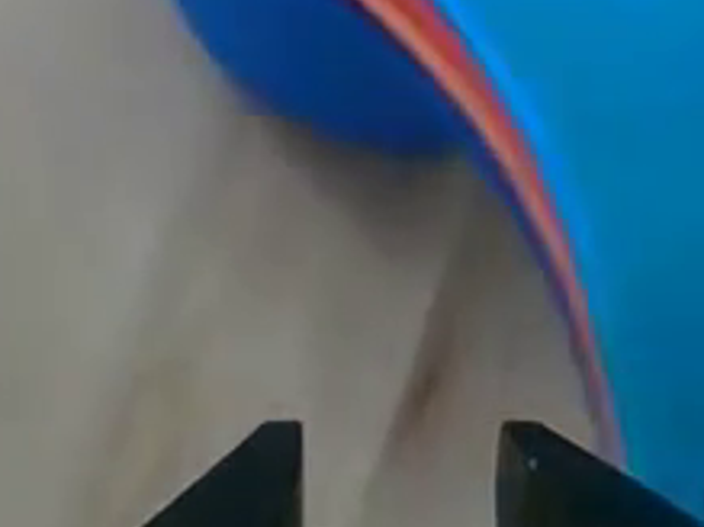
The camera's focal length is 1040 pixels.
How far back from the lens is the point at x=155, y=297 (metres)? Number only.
0.158

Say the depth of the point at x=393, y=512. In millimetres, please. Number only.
164

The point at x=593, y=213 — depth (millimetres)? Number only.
113

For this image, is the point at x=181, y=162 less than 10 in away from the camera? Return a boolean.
true

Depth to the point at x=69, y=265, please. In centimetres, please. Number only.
15.5

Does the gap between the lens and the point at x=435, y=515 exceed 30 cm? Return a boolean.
false

